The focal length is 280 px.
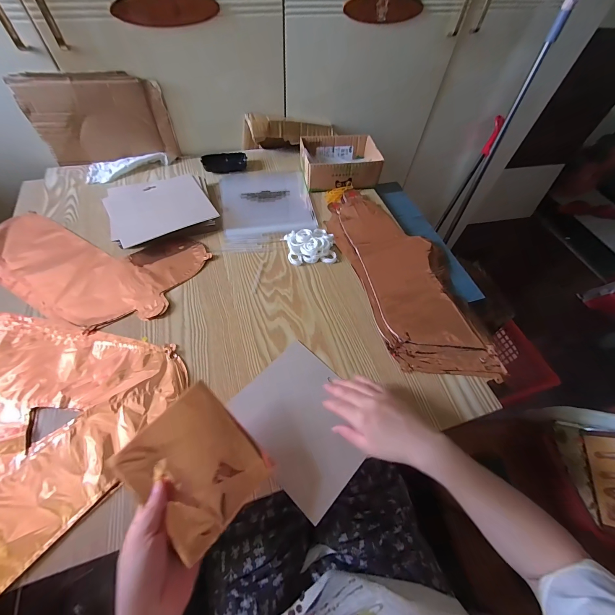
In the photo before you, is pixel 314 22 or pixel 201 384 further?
pixel 314 22

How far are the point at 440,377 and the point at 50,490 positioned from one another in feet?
1.837

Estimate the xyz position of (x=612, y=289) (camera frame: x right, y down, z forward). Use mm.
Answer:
(1695, -101, 1583)

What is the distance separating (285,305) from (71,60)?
0.655 m

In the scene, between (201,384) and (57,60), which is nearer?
(201,384)

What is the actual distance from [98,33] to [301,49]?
41.8cm

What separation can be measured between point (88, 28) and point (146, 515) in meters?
0.824

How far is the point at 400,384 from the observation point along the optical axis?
453 mm

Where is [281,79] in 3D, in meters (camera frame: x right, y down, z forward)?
(-0.065, -0.572, 0.714)

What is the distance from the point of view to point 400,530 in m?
0.449

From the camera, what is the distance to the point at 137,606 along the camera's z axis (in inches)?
9.52

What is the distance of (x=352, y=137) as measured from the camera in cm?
74.5

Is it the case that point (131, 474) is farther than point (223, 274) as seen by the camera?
No

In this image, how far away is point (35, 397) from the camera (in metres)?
0.414

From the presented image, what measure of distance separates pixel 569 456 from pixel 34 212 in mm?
1348

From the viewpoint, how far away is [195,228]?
24.21 inches

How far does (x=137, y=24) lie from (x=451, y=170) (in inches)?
42.11

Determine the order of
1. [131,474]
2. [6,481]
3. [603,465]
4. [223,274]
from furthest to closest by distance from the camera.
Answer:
[603,465] → [223,274] → [6,481] → [131,474]

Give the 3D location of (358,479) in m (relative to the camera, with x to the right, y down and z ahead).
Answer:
(0.086, 0.289, 0.479)

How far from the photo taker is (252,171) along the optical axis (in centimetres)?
75.9

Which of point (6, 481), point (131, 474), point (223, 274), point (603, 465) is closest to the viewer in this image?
point (131, 474)

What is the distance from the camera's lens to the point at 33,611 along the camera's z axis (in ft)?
2.900

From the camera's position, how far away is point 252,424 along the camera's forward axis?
0.394m
